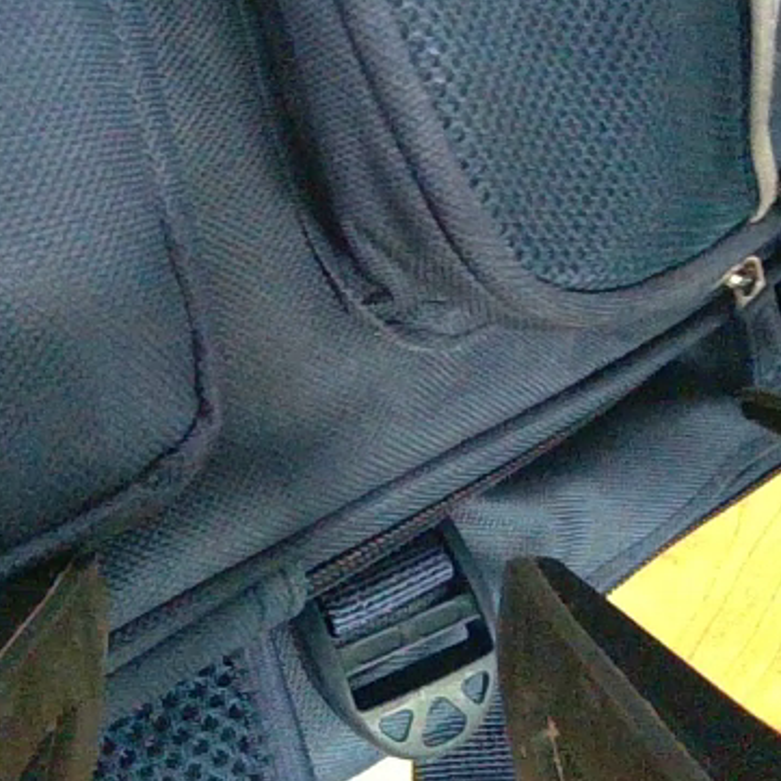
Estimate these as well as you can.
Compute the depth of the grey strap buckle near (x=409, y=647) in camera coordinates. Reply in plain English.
The z-distance from the camera to the grey strap buckle near (x=409, y=647) is 14.4 cm.
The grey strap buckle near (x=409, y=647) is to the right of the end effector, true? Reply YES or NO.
YES
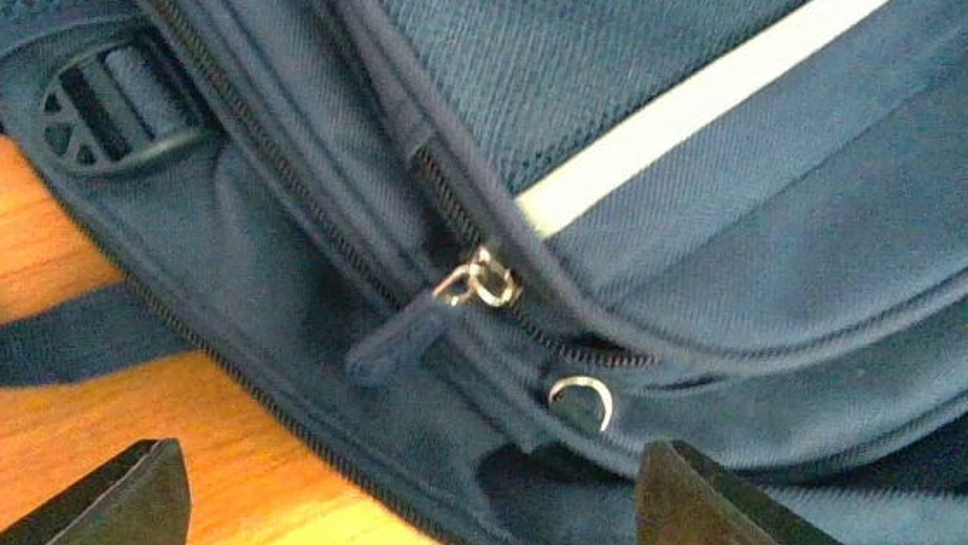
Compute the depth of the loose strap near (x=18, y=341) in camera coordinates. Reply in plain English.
The z-distance from the camera to the loose strap near (x=18, y=341) is 18.0 cm.
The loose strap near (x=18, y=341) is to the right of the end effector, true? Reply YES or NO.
NO
